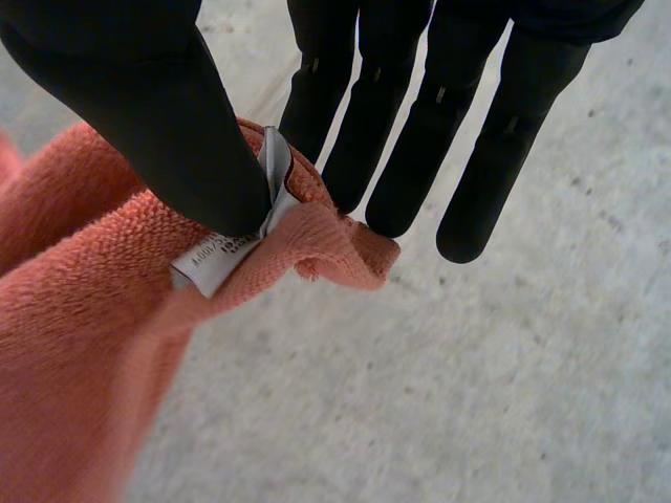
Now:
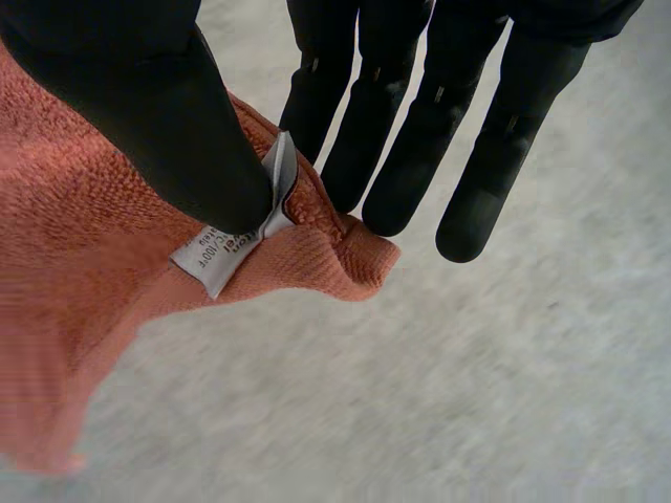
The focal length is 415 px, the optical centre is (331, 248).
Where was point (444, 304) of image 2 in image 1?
[606, 317]
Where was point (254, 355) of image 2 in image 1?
[427, 432]
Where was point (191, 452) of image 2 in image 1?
out of view
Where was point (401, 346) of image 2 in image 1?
[575, 377]
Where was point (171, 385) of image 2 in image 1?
[357, 484]
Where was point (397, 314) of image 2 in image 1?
[559, 344]
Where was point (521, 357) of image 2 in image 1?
out of view
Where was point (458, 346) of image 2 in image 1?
[641, 358]
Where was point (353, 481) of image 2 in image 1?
out of view
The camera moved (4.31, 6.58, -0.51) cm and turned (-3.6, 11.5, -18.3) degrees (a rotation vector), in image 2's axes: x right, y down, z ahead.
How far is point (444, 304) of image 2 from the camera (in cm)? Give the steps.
In image 1: (606, 317)
Lens distortion: small
Corrected for the turn = (606, 317) rotated by (3.6, -11.5, 18.3) degrees = (471, 347)
Parallax in y = 347 − 304 = 43 px
Pixels from centre = 347 − 248 = 99 px
Depth = (focal length × move down − pixels from centre × move ahead) ÷ parallax = (415 × 6.58 − 99 × (-0.51)) ÷ 43 = (2730.7 − (-50.49)) ÷ 43 = 2781.19 ÷ 43 = 64.7 cm
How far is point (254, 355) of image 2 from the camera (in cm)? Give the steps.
In image 1: (427, 432)
Lens distortion: small
Corrected for the turn = (427, 432) rotated by (3.6, -11.5, 18.3) degrees = (286, 407)
Parallax in y = 407 − 355 = 52 px
Pixels from centre = 407 − 248 = 159 px
Depth = (focal length × move down − pixels from centre × move ahead) ÷ parallax = (415 × 6.58 − 159 × (-0.51)) ÷ 52 = (2730.7 − (-81.09)) ÷ 52 = 2811.79 ÷ 52 = 54.1 cm
